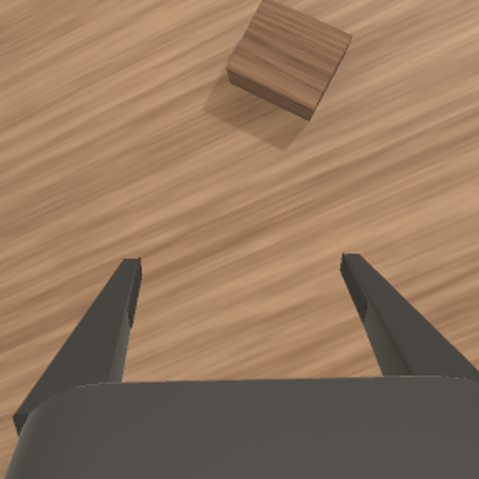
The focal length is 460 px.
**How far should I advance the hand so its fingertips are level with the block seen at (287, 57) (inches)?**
5.2in.

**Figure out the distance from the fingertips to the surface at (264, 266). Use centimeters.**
12.2cm.

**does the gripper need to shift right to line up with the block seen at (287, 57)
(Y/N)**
Y.

